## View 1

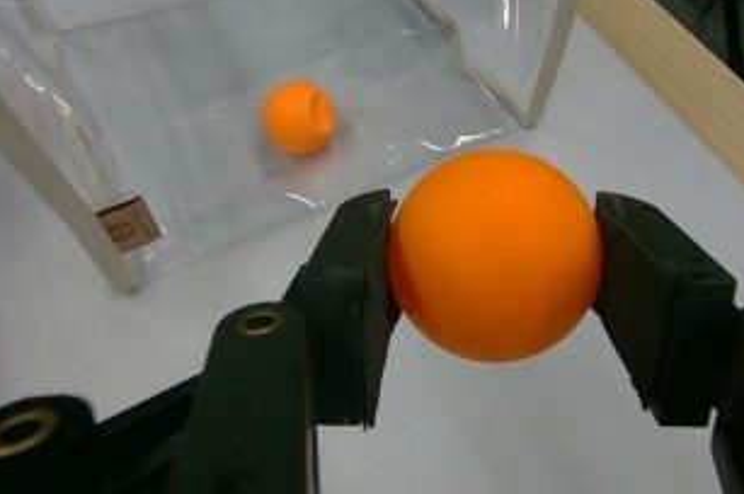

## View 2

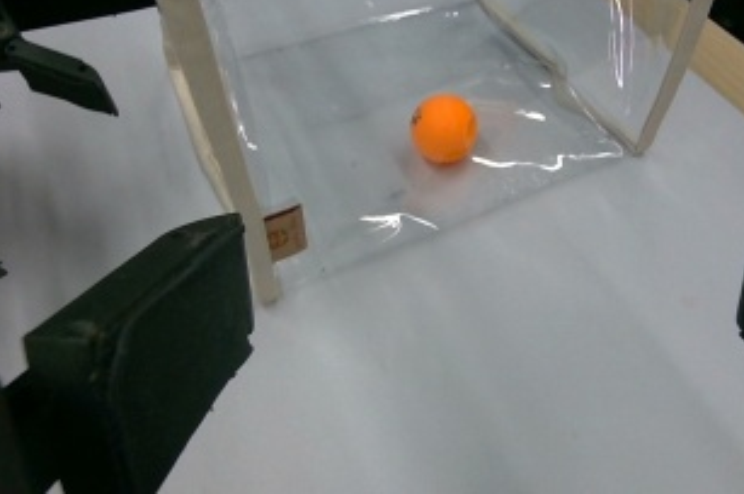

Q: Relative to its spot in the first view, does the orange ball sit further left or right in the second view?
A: right
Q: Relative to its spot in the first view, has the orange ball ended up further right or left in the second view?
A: right
